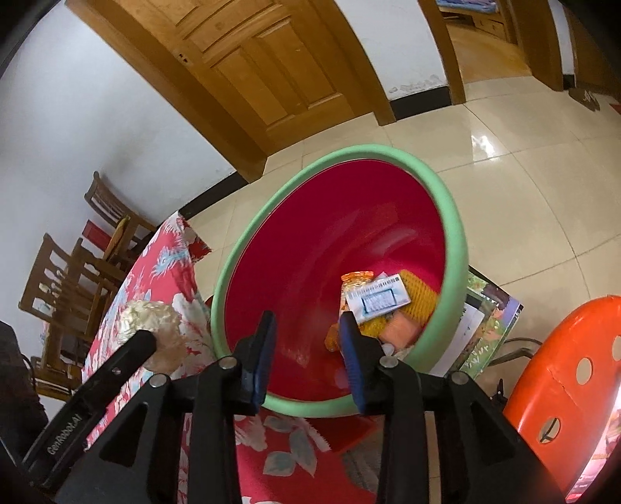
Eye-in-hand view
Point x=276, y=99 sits 119 centimetres from the camera.
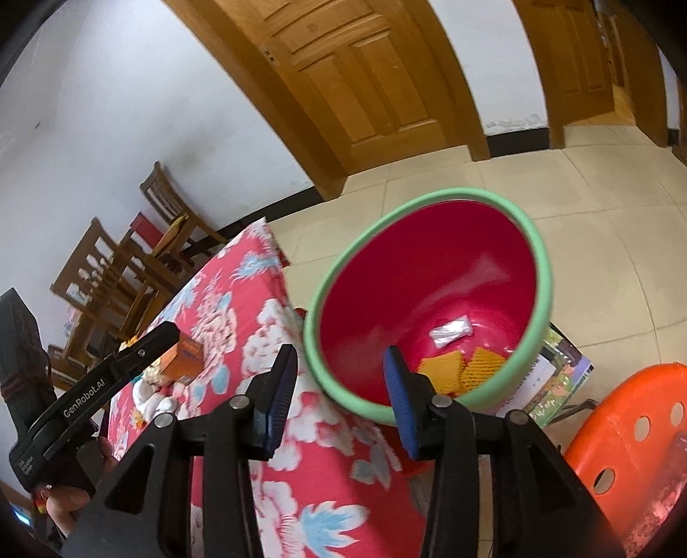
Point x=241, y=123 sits 120 centimetres from the camera.
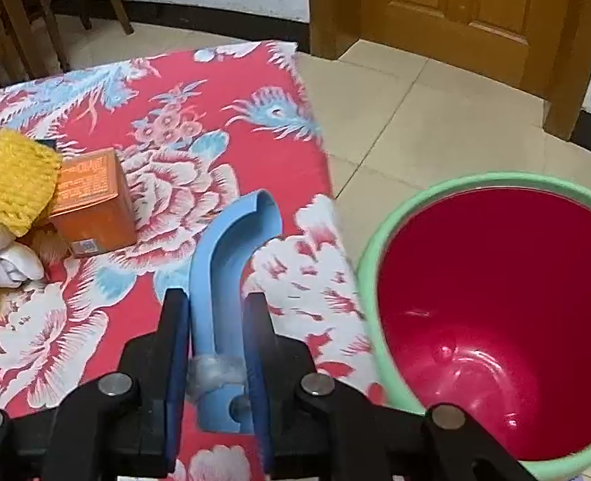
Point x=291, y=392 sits 8 centimetres from the camera.
